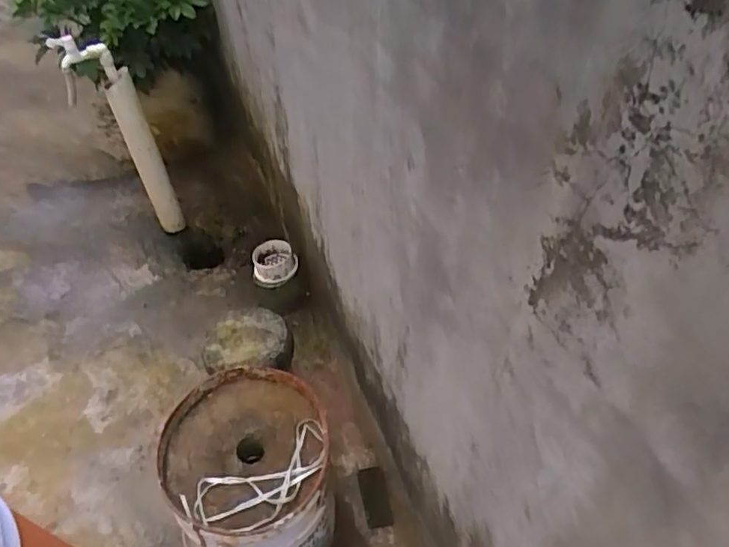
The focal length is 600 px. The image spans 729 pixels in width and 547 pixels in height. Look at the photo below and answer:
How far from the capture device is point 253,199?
178.0 cm

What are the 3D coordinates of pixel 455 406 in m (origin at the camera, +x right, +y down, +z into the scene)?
(0.118, 0.175, 0.793)

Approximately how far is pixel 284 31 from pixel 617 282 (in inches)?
31.91

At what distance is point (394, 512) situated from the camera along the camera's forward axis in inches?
46.49

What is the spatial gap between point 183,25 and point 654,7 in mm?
1452

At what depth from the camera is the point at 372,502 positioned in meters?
1.191

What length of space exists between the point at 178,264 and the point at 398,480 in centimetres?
84.6

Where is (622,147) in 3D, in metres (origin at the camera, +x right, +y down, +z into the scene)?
(0.158, -0.078, 0.376)

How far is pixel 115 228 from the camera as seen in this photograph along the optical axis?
5.590 feet

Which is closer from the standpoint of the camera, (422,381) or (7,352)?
(422,381)

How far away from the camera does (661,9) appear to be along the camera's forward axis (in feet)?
1.063

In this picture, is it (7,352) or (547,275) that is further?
(7,352)

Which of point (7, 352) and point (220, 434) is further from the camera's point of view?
point (7, 352)

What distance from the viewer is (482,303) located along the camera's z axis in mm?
617

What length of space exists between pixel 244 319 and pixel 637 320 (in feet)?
3.225

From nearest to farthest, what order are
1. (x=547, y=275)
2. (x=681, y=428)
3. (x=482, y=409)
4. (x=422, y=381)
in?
(x=681, y=428)
(x=547, y=275)
(x=482, y=409)
(x=422, y=381)

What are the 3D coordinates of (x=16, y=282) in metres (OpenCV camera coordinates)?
(-0.946, 0.025, 1.590)

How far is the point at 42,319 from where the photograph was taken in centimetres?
149.6

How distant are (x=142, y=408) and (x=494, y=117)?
3.692ft

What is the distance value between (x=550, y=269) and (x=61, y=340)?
4.354 feet

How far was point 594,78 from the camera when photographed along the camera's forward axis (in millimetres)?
384

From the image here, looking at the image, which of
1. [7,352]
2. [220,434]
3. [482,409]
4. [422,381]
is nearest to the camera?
[482,409]

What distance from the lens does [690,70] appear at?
1.045ft
